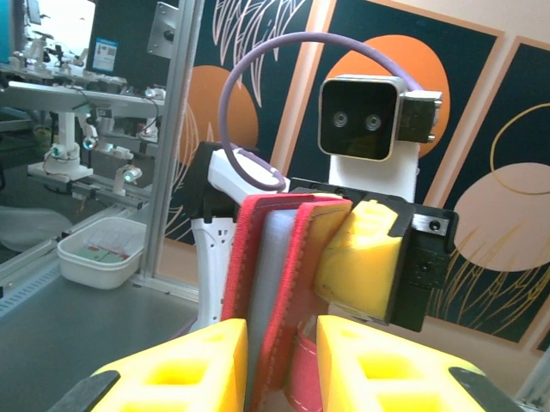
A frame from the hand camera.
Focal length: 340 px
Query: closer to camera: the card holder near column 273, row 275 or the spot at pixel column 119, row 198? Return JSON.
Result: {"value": "card holder near column 273, row 275"}
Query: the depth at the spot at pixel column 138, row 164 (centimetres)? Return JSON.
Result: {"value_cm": 120.1}
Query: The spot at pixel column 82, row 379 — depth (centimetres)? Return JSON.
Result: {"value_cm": 56.1}
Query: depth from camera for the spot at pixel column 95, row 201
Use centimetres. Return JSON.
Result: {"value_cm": 121.2}
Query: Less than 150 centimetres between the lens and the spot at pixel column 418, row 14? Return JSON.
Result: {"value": true}
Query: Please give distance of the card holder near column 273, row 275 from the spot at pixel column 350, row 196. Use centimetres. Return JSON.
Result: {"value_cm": 10.8}
